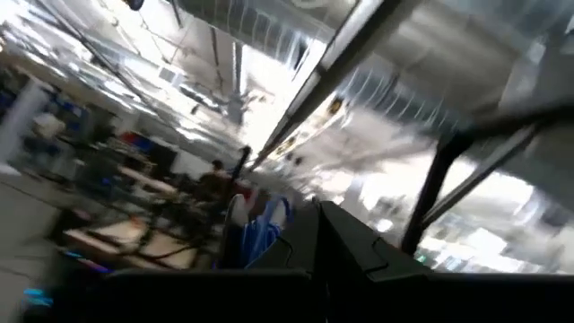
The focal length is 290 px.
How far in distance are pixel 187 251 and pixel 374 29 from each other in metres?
2.107

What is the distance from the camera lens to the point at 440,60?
2.201m

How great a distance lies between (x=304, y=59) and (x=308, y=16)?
1.086 feet

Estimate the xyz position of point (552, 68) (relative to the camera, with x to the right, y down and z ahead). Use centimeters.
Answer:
(123.9, -44.7, 134.9)

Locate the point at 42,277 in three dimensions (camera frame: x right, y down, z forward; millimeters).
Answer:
(-1730, 800, 2019)

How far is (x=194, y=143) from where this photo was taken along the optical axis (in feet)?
17.182

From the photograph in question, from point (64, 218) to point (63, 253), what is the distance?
1.418 meters

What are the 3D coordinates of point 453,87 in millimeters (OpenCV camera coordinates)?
(1363, -633, 2387)

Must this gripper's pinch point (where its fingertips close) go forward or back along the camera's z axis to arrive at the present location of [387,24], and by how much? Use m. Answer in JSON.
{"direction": "forward", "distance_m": 1.095}

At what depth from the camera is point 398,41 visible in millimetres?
2234

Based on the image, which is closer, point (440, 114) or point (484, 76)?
point (484, 76)

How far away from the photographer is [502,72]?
2.000 m

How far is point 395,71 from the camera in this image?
2445 mm

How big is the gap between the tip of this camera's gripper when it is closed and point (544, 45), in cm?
168.2

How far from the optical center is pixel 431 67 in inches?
91.10

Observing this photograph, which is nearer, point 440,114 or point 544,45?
point 544,45

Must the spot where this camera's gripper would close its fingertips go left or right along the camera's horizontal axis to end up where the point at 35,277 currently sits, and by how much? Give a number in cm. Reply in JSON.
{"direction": "left", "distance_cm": 215.2}

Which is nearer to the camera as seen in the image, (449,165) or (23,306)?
(449,165)

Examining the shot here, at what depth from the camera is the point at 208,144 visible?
524.1 cm

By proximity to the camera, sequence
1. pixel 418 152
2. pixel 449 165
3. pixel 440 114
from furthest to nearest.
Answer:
1. pixel 418 152
2. pixel 440 114
3. pixel 449 165

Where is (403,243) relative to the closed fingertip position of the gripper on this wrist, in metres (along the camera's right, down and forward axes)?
(0.259, 0.168, 0.571)

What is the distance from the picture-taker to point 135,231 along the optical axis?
8.033ft

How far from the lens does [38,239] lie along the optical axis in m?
3.036

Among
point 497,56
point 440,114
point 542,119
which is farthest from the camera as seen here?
point 440,114

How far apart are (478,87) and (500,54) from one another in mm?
394

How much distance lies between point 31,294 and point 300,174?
3954mm

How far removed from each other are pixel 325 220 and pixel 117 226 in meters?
2.726
